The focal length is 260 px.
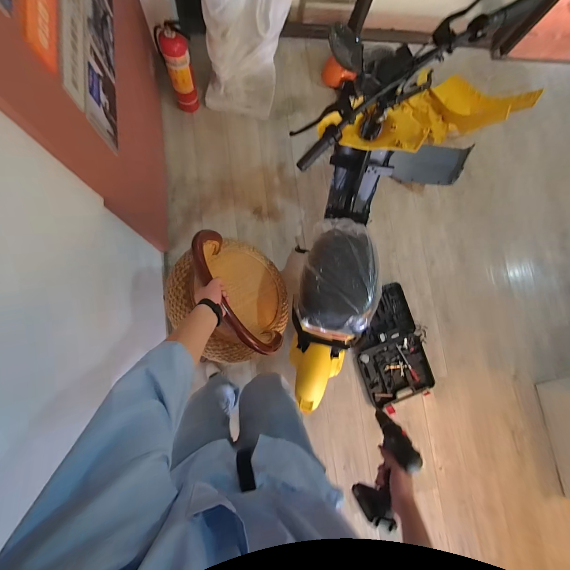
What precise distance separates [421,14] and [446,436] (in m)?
2.661

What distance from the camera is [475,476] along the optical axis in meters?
1.580

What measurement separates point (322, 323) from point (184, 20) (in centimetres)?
203.9

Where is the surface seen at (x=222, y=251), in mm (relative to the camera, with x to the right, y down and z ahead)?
(-243, -130, 1020)

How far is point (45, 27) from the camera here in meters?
0.562

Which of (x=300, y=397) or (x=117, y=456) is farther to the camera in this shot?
(x=300, y=397)

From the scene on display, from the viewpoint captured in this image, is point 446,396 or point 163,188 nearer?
point 163,188

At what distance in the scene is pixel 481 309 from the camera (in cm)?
177.2

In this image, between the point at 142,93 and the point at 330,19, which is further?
the point at 330,19

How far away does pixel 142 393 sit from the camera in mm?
361

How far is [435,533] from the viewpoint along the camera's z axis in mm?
1463

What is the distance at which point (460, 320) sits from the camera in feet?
5.682

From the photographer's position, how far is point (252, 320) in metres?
1.025

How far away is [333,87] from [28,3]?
1.765m

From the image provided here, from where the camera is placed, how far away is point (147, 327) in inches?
44.29

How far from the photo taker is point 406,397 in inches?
61.59

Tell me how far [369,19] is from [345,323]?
81.18 inches

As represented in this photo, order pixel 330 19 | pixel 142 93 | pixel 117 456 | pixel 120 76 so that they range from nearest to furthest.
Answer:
pixel 117 456 < pixel 120 76 < pixel 142 93 < pixel 330 19

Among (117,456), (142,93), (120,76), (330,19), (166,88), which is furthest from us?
(330,19)

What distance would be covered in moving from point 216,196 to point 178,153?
0.315m

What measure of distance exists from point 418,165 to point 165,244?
1.622 m

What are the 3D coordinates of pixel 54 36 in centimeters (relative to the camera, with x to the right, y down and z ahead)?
(-51.9, -55.8, 58.9)

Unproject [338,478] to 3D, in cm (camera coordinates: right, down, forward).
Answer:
(28.8, 105.0, 142.0)
